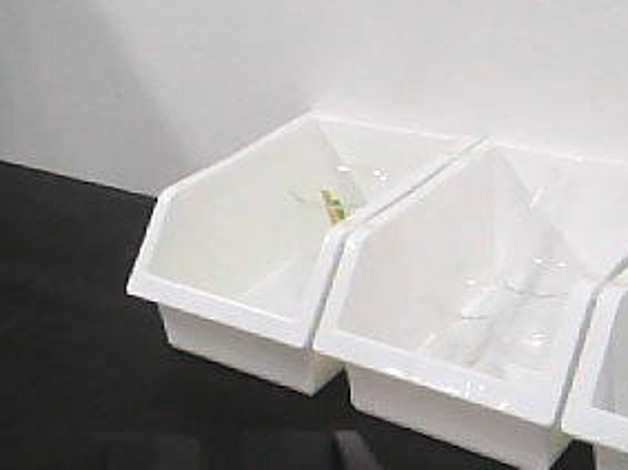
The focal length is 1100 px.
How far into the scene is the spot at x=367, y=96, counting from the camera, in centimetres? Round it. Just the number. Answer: 85
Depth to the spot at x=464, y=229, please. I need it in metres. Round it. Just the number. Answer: 0.76
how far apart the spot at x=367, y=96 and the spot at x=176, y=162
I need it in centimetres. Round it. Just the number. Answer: 23
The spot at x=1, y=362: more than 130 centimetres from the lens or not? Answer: No
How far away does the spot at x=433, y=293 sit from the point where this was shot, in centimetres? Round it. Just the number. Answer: 75
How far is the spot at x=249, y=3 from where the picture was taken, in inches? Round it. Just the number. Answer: 35
